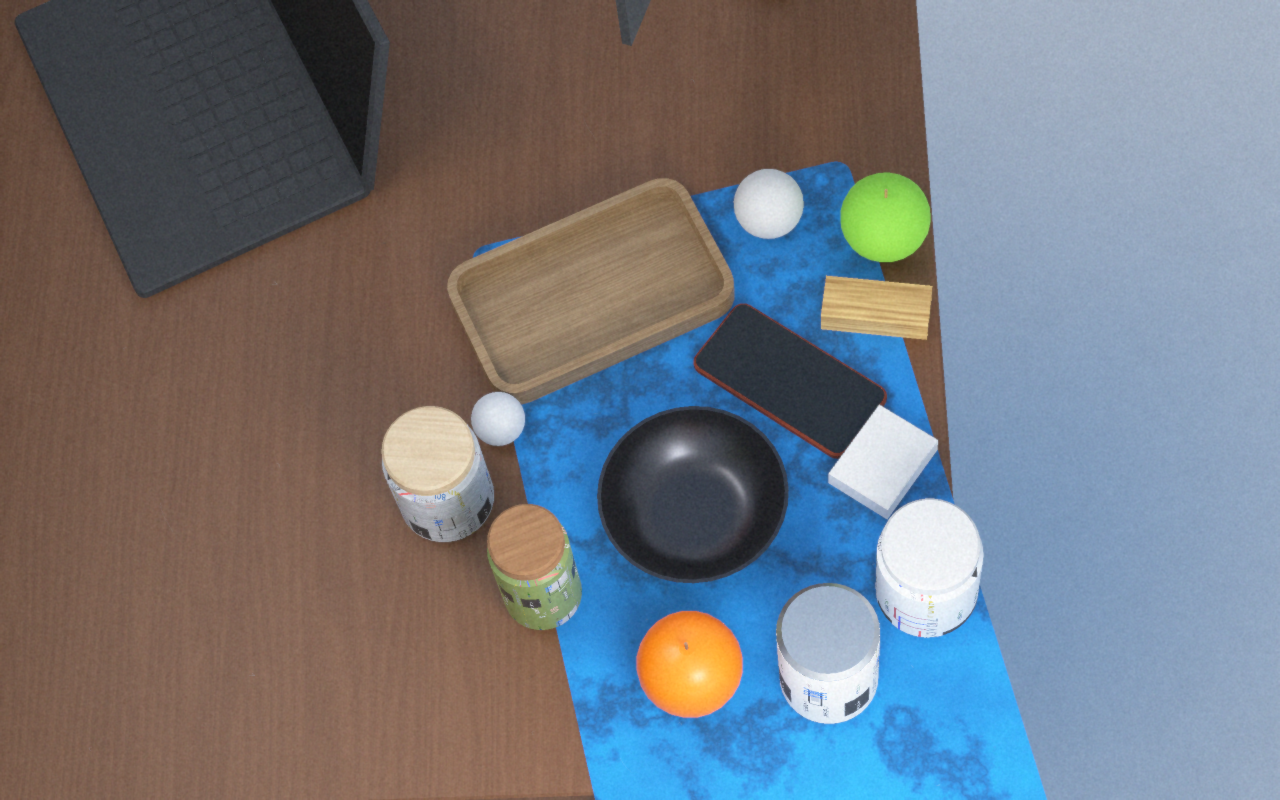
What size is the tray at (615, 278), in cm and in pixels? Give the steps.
True span ~ 21.4 cm
Opposite edges: (471, 343), (711, 236)
Span in pixels = sqrt((711 - 471)**2 + (343 - 236)**2) = 263 px
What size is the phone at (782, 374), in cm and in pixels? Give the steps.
True span ~ 14.4 cm
Opposite edges: (714, 331), (862, 426)
Span in pixels = sqrt((862 - 714)**2 + (426 - 331)**2) = 176 px
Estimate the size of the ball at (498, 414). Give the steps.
True span ~ 4.2 cm
Opposite edges: (498, 392), (498, 445)
Span in pixels = 445 - 392 = 53 px
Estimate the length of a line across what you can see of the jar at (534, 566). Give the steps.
True span ~ 5.8 cm
Opposite edges: (496, 579), (572, 554)
Span in pixels = sqrt((572 - 496)**2 + (579 - 554)**2) = 80 px
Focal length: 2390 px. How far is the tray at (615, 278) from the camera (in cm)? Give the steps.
Distance from the camera = focal length * true span / span in pixels = 2390 * 21.4 / 263 = 194.5 cm
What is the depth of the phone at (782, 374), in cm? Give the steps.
Distance from the camera = focal length * true span / span in pixels = 2390 * 14.4 / 176 = 195.5 cm
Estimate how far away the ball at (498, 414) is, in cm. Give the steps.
Distance from the camera = focal length * true span / span in pixels = 2390 * 4.2 / 53 = 189.4 cm
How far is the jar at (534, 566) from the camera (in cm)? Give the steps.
Distance from the camera = focal length * true span / span in pixels = 2390 * 5.8 / 80 = 173.3 cm
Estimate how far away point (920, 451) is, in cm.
185.1
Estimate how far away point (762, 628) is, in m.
1.823
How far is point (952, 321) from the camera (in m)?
2.739
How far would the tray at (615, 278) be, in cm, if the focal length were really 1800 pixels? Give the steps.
Distance from the camera = focal length * true span / span in pixels = 1800 * 21.4 / 263 = 146.5 cm
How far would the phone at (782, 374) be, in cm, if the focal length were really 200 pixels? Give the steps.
Distance from the camera = focal length * true span / span in pixels = 200 * 14.4 / 176 = 16.4 cm
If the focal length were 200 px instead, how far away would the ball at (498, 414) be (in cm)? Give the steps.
Distance from the camera = focal length * true span / span in pixels = 200 * 4.2 / 53 = 15.8 cm
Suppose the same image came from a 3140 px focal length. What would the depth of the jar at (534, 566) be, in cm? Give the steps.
Distance from the camera = focal length * true span / span in pixels = 3140 * 5.8 / 80 = 227.7 cm
